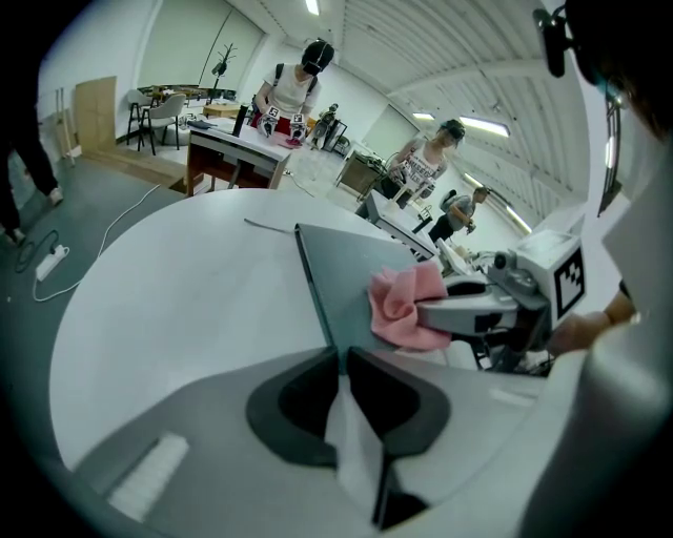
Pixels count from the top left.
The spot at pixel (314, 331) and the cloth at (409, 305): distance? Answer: 0.088 meters.
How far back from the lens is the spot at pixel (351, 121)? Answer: 3.957 meters.
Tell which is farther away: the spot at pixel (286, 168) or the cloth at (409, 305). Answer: The spot at pixel (286, 168).
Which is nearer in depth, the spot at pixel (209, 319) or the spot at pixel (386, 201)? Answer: The spot at pixel (209, 319).
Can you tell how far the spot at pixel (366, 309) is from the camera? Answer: 0.152 meters.
